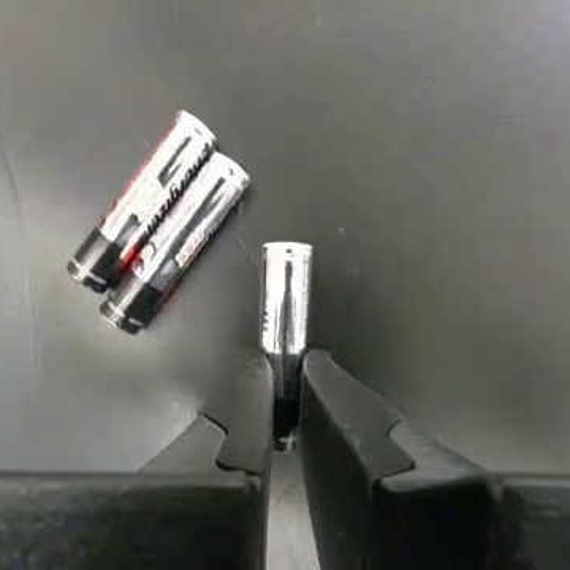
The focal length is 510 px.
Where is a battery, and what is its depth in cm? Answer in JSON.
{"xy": [160, 181], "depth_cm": 11.4}
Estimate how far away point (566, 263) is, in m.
0.116
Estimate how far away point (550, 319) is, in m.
0.116
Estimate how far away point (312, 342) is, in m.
0.119
